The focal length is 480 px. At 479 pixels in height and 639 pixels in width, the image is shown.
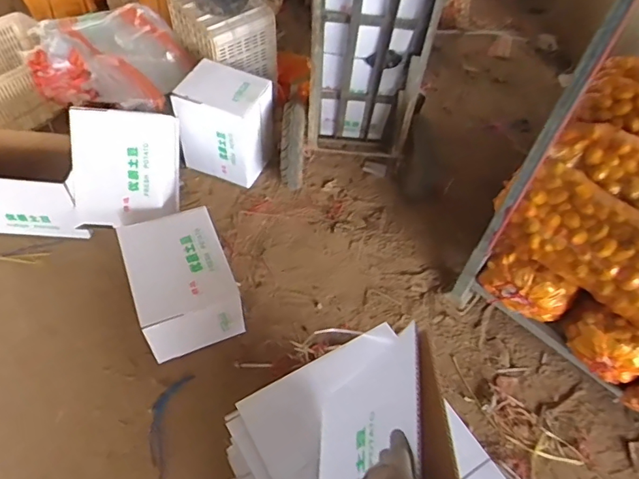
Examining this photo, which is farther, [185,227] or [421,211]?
[421,211]

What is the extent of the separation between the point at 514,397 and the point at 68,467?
1.253m

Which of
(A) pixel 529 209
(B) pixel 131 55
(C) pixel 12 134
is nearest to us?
(A) pixel 529 209

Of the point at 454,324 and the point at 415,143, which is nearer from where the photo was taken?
the point at 454,324

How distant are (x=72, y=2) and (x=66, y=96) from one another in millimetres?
718

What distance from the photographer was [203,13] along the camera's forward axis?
1.782m

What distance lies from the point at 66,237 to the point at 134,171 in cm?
35.9

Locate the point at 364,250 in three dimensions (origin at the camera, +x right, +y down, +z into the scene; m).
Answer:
(0.160, 0.038, 1.696)

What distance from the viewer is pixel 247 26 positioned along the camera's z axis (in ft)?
5.764

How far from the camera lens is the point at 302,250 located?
1.716m

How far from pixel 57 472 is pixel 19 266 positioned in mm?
674

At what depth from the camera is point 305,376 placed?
1.085 m

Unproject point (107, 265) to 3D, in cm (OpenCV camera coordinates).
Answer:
(-68.6, 8.4, 161.0)

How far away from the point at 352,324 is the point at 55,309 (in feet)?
3.044

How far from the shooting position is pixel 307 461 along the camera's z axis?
95.9 centimetres

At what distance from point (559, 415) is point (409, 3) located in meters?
1.312

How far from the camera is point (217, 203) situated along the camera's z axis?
71.82 inches

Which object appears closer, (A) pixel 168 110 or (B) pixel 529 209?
(B) pixel 529 209

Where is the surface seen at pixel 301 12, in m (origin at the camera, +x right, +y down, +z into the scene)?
(-0.090, -1.157, 2.470)

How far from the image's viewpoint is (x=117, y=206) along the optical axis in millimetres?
1578

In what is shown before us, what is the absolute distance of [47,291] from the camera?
1.584 m

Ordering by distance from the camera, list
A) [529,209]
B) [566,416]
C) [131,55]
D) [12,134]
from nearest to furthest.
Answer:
[529,209] → [566,416] → [12,134] → [131,55]

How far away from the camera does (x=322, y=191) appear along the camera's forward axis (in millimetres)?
1856
